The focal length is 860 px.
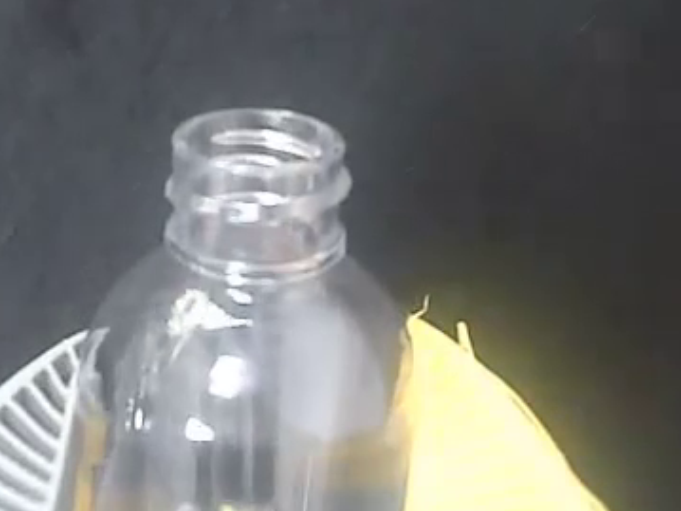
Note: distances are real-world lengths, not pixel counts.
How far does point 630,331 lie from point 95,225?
0.383ft

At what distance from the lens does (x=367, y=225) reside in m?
0.186

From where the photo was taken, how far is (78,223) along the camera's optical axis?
181 mm

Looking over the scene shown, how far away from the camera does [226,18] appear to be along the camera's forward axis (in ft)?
0.584

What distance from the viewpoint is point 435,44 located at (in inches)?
7.17

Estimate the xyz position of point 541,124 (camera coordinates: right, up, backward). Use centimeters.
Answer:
(4.2, 2.7, -18.6)

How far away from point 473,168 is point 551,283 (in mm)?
30

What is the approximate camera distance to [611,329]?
19.3 centimetres

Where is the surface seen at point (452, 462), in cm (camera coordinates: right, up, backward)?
(1.3, -2.4, -10.3)

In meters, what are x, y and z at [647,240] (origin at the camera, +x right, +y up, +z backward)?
(0.064, 0.003, -0.191)

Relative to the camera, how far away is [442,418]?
0.110 metres

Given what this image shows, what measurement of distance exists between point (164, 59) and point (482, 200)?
7.4 centimetres

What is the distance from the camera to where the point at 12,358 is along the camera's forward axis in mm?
184

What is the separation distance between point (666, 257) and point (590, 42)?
4.8 cm

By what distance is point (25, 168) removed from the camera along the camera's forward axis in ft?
0.587

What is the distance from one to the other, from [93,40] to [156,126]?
0.022 m

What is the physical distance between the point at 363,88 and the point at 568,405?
3.20 inches

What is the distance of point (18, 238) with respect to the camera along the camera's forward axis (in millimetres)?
181
